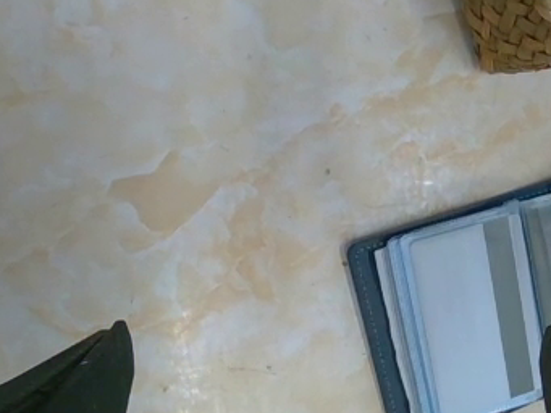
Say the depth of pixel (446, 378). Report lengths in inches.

Close to 12.2 in.

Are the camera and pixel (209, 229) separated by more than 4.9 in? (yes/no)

yes

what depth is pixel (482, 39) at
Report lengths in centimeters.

The depth is 29.3 cm.

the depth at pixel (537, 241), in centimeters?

The depth is 31.0 cm.

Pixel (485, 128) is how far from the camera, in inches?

Maybe 12.3 in.

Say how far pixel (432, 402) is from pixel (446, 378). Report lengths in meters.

Somewhere around 0.013 m.

